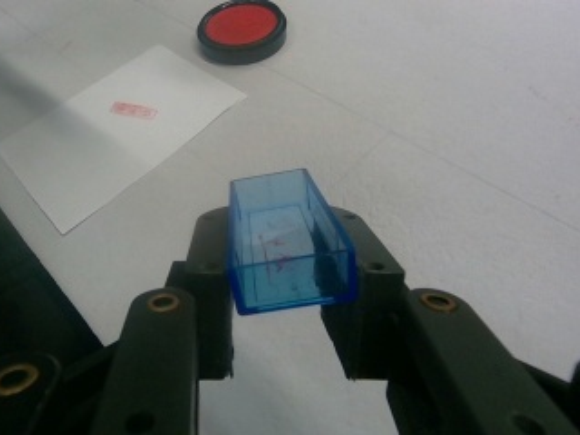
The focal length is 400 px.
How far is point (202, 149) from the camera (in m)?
0.249
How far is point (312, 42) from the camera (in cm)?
29.8
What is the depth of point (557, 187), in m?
0.207
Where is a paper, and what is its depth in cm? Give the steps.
Location: (82, 151)
Opposite edges: (29, 190), (197, 67)
Size in pixels = √((197 - 29)² + (190 - 67)²) = 208 px
Actual size ≈ 14.7 cm
Distance = focal length × actual size / size in pixels = 400 × 14.7 / 208 = 28.3 cm
